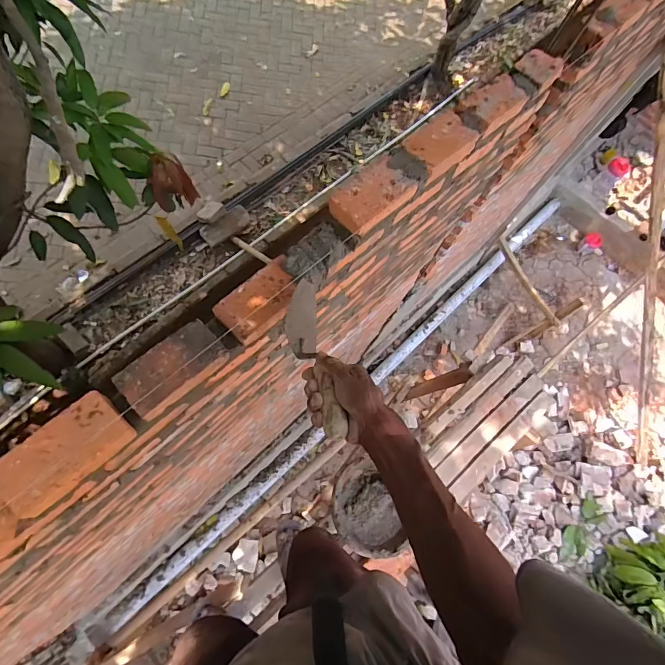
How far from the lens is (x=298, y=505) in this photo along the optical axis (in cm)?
255.2

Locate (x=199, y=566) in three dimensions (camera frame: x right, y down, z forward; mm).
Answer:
(-749, 1315, 2304)

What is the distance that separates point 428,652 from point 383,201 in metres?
0.620

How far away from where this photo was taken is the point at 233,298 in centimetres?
66.3

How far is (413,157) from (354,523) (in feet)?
3.038

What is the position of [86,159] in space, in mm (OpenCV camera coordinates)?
(-858, -605, 1431)

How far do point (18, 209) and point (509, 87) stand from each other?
5.045 feet

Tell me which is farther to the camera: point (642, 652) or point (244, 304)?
point (244, 304)

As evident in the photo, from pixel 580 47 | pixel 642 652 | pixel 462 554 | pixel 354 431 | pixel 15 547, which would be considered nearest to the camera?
pixel 642 652

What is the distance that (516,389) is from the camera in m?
1.457

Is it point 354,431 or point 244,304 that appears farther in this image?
point 244,304

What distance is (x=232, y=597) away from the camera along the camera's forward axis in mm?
1110

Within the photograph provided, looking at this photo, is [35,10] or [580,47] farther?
[35,10]

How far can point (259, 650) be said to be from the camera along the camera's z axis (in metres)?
0.453

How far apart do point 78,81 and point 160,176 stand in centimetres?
36.6

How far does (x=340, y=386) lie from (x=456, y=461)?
3.279ft

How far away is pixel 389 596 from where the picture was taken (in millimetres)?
462

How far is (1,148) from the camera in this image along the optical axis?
1.220m

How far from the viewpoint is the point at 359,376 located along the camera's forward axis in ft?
1.663

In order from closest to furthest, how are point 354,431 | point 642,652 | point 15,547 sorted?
point 642,652, point 354,431, point 15,547

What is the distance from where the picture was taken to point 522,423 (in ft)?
4.651

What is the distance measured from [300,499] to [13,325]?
1.804 metres

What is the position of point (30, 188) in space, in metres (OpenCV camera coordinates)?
(-1.030, -0.492, 1.400)
